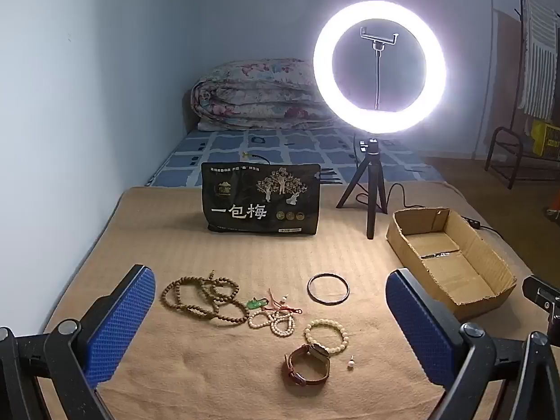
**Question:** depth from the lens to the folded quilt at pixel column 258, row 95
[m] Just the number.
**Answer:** 1.231

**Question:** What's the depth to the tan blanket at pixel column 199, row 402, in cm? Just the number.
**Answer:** 26.4

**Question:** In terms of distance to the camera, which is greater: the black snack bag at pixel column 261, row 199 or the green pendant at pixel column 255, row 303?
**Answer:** black snack bag

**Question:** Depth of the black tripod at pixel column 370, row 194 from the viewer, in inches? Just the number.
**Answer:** 22.2

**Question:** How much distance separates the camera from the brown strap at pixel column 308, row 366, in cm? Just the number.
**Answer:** 31.4

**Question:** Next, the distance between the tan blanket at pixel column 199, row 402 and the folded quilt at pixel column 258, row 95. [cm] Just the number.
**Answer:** 119.5

